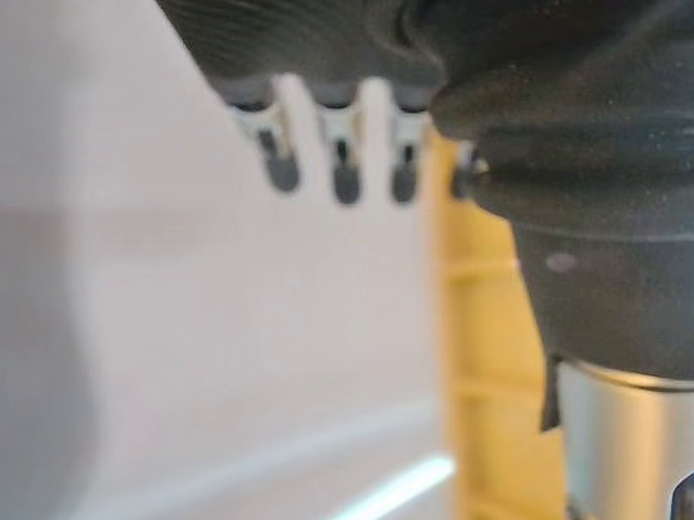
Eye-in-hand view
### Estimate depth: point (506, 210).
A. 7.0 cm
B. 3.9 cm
A

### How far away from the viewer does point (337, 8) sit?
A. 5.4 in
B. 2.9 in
B

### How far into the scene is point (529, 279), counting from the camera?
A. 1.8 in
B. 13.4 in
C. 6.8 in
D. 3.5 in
D

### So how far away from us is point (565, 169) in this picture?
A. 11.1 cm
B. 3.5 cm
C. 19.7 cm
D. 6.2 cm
D

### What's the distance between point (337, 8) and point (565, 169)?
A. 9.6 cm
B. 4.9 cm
B

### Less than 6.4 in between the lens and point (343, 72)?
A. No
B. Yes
B

